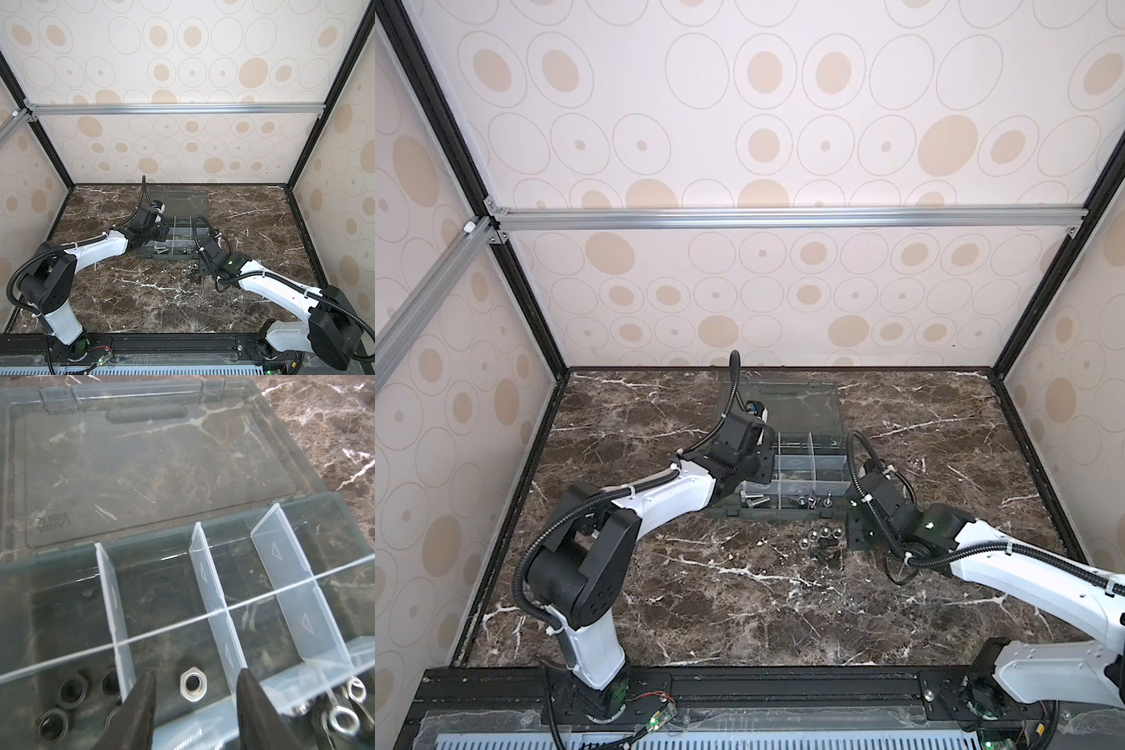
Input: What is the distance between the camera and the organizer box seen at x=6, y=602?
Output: 149 millimeters
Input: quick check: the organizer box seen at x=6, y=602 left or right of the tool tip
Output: left
